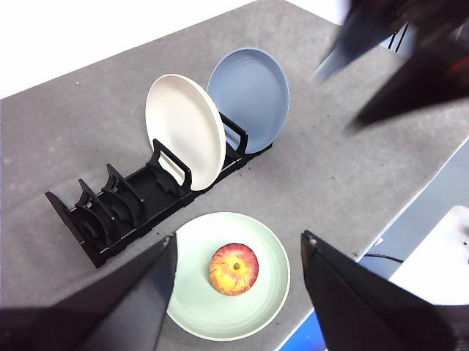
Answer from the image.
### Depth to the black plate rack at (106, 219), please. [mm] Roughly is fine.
550

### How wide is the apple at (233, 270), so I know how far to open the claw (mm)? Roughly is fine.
70

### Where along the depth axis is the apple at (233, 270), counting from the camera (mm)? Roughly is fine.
466

